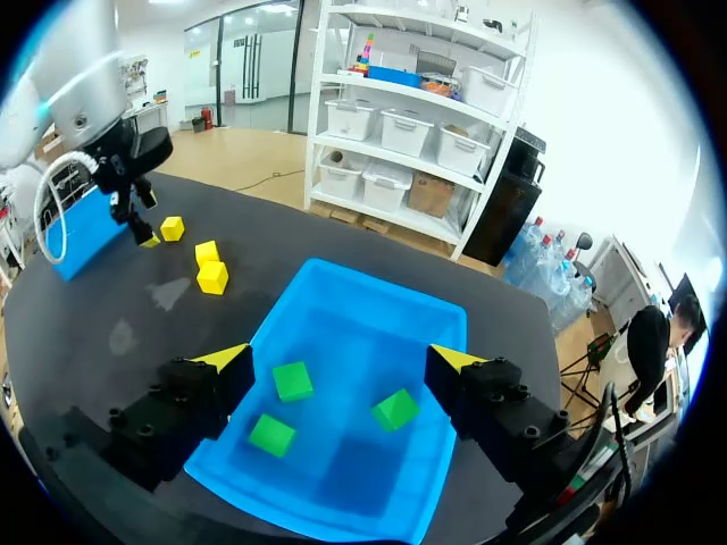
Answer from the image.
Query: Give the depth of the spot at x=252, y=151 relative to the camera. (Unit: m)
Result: 2.343 meters
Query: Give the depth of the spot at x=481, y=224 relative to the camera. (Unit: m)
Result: 1.350 meters
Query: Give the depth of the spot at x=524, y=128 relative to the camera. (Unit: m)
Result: 1.073 meters
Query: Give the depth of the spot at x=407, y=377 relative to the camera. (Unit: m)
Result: 0.231 meters
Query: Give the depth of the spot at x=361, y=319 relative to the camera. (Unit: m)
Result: 0.268 meters
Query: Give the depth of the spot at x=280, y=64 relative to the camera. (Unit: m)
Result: 2.214 meters
